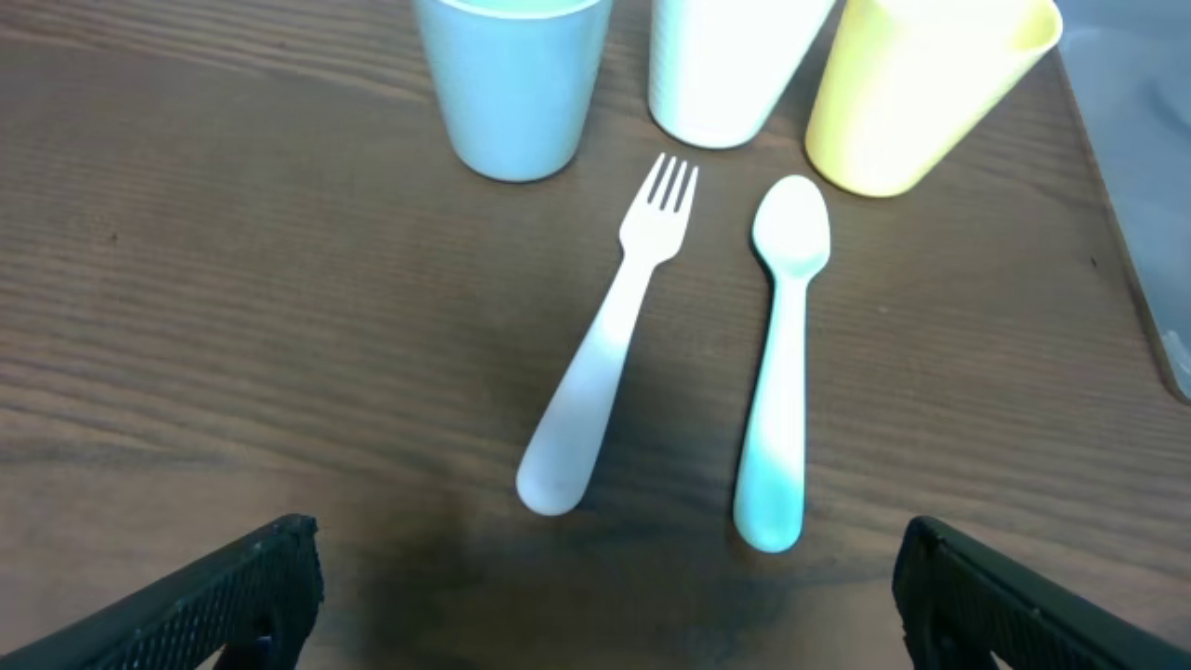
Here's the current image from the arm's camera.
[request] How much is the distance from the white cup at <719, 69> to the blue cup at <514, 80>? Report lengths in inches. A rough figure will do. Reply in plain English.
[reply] Approximately 3 in.
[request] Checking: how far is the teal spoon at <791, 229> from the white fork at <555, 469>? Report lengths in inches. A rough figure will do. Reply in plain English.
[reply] approx 6 in
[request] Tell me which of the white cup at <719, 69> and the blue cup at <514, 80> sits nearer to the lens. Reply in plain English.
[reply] Should be the blue cup.
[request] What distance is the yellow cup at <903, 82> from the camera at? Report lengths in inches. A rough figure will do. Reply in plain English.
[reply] It's about 9 in away.
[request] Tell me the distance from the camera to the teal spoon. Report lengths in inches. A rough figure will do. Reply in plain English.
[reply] Close to 10 in.
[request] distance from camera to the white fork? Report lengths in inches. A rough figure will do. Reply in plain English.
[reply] 8 in, roughly.
